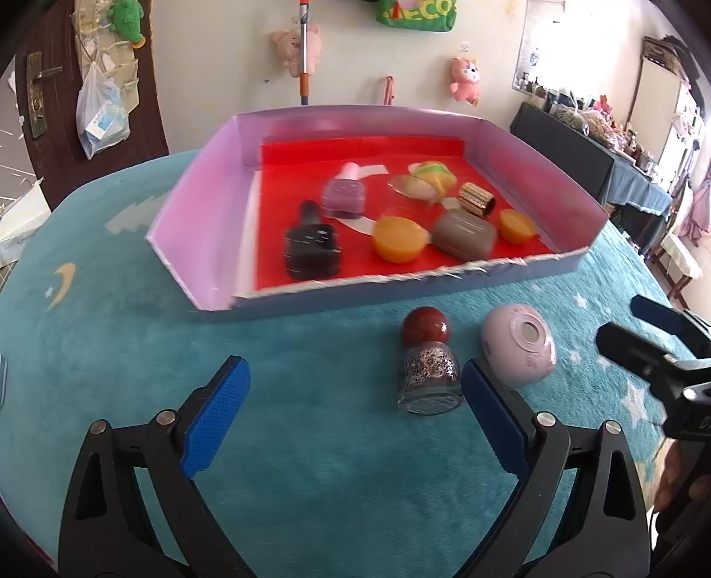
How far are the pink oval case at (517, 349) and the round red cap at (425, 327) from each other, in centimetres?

5.3 centimetres

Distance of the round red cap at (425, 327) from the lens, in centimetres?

13.7 centimetres

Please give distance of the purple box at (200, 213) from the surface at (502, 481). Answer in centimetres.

23.5 centimetres

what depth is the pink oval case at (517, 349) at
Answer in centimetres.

12.3 centimetres

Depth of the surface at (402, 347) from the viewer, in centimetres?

14.6 centimetres

